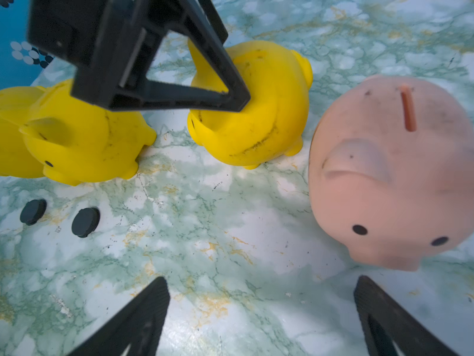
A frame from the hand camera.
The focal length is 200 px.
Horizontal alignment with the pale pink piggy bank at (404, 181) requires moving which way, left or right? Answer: Easy: right.
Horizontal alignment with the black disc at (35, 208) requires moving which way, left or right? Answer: Easy: left.
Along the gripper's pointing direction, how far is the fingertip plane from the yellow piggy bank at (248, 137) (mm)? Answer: About 95mm.
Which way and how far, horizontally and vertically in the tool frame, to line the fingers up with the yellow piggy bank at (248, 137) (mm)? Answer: Go 8mm to the left and 40mm up.
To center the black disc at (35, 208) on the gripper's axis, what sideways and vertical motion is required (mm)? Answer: Shift 307mm to the left and 73mm down.
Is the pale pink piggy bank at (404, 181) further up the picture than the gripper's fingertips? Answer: Yep.
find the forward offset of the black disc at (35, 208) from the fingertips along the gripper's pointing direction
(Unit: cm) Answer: 16.0cm from the fingertips.
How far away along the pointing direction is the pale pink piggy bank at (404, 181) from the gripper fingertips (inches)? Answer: It's 0.9in.
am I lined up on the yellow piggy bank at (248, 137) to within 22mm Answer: nope
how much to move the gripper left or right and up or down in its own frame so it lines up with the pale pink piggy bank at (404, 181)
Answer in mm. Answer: Go 71mm to the right and 42mm up.
